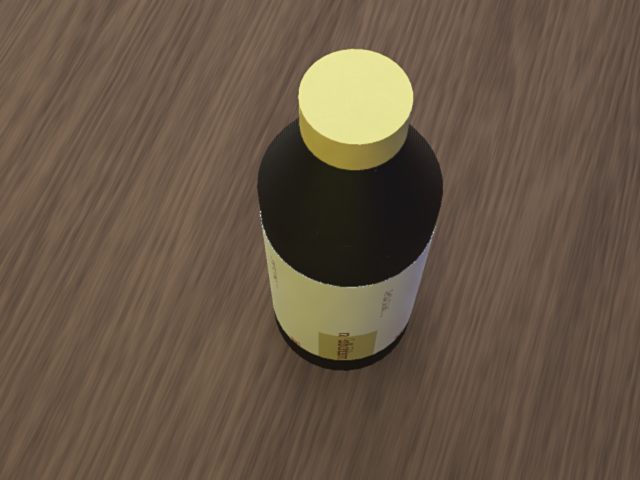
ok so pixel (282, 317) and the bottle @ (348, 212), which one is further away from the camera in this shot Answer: pixel (282, 317)
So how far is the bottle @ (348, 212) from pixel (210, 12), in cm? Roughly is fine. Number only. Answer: 23
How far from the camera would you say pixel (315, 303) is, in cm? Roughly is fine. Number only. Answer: 28
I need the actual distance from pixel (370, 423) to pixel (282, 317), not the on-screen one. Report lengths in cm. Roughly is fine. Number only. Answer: 6
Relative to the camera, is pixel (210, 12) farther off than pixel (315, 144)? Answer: Yes.
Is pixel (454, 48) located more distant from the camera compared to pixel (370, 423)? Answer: Yes.
